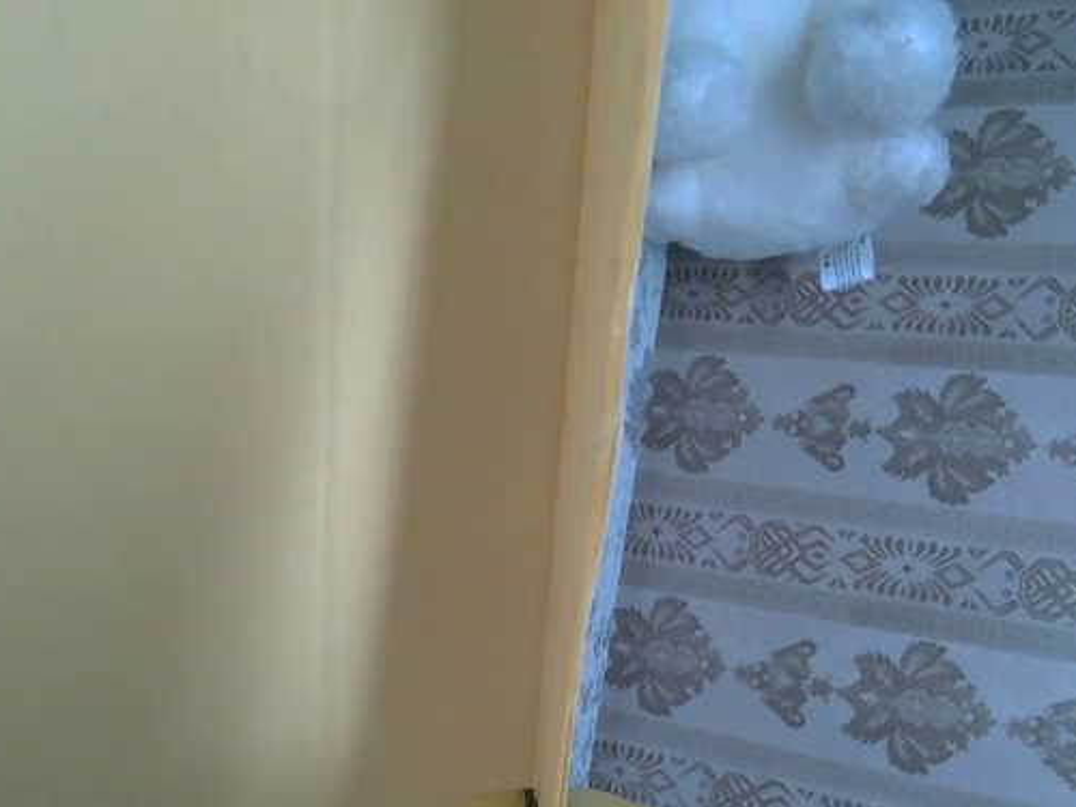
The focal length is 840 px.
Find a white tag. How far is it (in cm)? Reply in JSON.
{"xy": [851, 263], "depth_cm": 40.7}
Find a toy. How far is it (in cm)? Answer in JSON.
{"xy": [797, 138], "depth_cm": 33.4}
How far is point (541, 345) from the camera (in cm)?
14.3
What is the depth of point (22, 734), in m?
0.20
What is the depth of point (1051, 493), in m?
0.42
